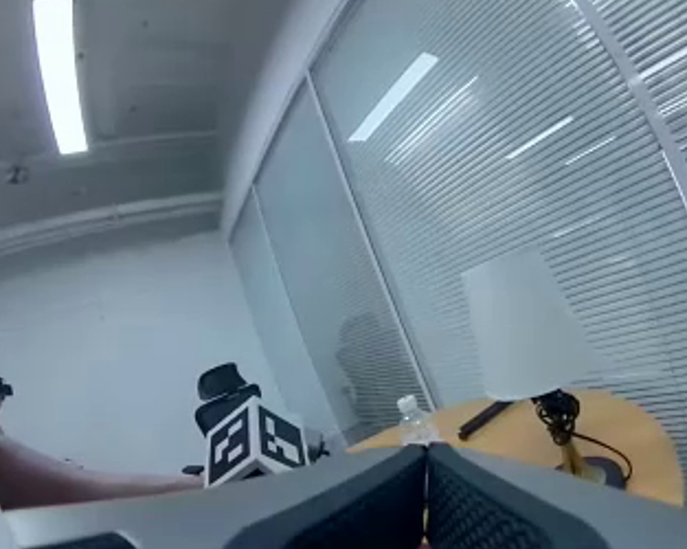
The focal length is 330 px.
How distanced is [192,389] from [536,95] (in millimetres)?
3160

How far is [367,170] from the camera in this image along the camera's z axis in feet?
4.37

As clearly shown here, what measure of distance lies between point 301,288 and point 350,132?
1.02 metres

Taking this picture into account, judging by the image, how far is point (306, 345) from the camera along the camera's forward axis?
7.423ft

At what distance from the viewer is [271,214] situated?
2.26 meters

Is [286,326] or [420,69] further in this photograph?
[286,326]

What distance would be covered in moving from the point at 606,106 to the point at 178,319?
327.4cm

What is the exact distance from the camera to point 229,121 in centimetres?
257.5

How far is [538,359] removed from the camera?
12.95 inches

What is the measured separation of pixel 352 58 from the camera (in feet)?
4.19

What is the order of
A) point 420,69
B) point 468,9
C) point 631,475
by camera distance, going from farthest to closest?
point 420,69
point 468,9
point 631,475

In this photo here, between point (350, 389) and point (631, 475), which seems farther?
point (350, 389)

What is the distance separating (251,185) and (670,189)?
95.82 inches

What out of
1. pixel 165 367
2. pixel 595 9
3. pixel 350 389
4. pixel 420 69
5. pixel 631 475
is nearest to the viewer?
pixel 631 475

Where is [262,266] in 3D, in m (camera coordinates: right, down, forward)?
(-0.628, -0.060, 2.634)

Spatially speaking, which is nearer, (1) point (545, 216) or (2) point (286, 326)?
(1) point (545, 216)

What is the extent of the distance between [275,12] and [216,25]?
82.7cm

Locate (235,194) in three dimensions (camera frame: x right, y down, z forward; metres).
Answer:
(-0.884, -0.643, 2.738)

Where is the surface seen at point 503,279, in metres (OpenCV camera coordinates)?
(0.187, 0.006, 0.361)

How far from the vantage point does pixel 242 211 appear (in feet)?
9.09

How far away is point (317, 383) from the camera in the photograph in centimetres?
226.8

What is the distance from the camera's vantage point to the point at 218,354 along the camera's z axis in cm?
300.5

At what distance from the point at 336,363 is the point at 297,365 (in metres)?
0.66
